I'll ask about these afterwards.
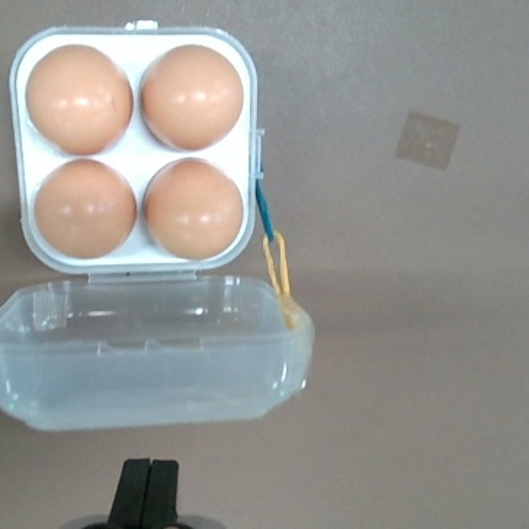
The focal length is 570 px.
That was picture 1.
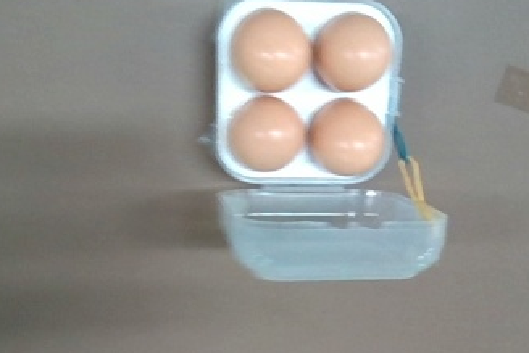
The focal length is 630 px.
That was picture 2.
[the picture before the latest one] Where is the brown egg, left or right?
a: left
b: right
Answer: a: left
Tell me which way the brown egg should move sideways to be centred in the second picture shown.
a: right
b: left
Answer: b: left
